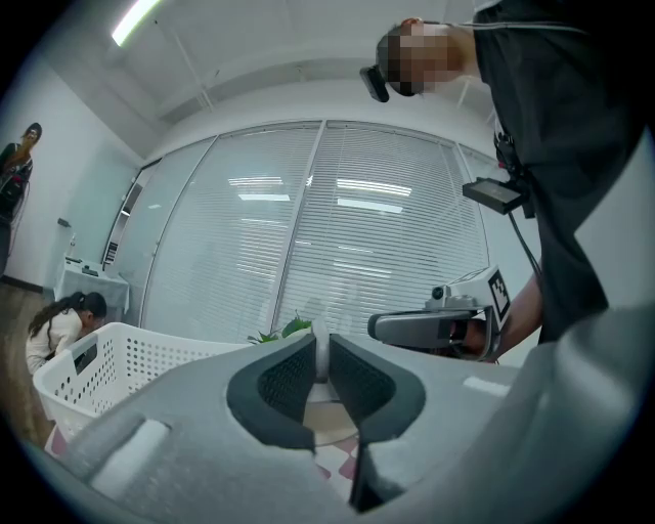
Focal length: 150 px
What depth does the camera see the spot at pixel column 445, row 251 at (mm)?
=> about 658 millimeters
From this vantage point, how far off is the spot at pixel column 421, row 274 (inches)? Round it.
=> about 25 inches
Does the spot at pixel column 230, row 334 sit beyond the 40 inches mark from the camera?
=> no
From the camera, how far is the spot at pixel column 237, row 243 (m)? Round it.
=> about 0.75 meters
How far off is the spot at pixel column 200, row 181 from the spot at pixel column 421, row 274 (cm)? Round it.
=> about 160 centimeters
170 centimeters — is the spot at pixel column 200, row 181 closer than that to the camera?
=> yes
